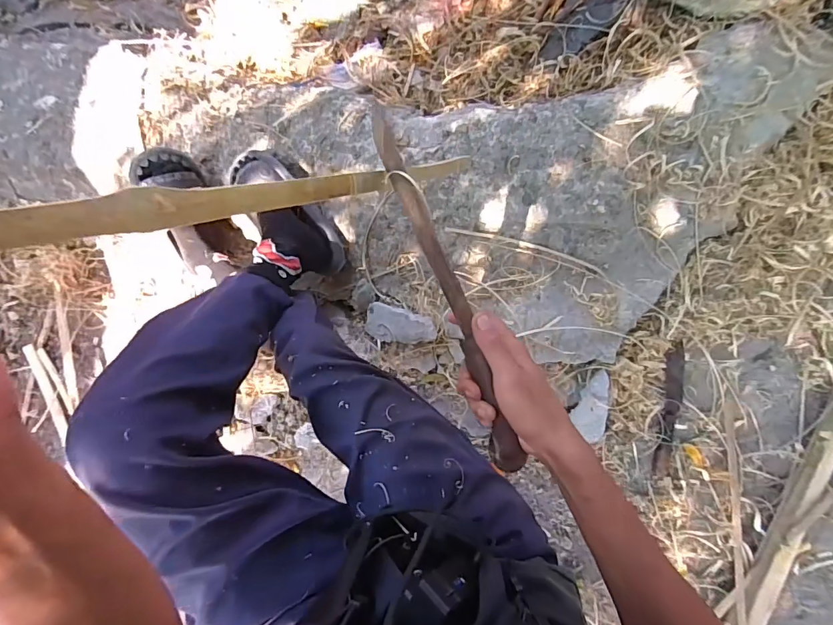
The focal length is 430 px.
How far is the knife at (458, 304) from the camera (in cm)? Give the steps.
Opposite edges: (376, 107), (514, 471)
Actual size parallel to the image plane ≈ 39.3 cm
Size in the image = sqrt((514 - 376)^2 + (471 - 107)^2) = 389 px
Depth = focal length * actual size / size in the image = 430 * 39.3 / 389 = 43.4 cm
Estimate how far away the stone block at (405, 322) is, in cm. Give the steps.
Opposite edges: (366, 316), (436, 336)
Actual size parallel to the image plane ≈ 14.1 cm
Size in the image = sqrt((436 - 366)^2 + (336 - 316)^2) = 73 px
Depth = focal length * actual size / size in the image = 430 * 14.1 / 73 = 83.1 cm
